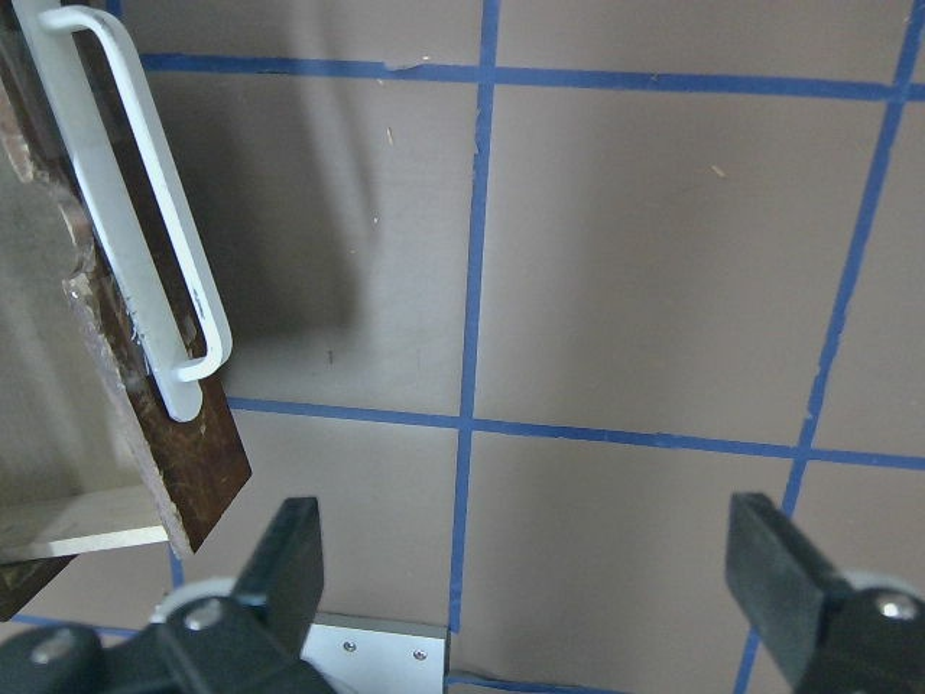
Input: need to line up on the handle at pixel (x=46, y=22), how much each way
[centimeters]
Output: 18.8 centimetres left, 14.2 centimetres up
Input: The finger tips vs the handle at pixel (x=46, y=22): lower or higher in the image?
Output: lower
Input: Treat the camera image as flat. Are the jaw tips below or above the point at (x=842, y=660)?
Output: above
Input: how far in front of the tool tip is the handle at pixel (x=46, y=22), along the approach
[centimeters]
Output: 14.1 centimetres
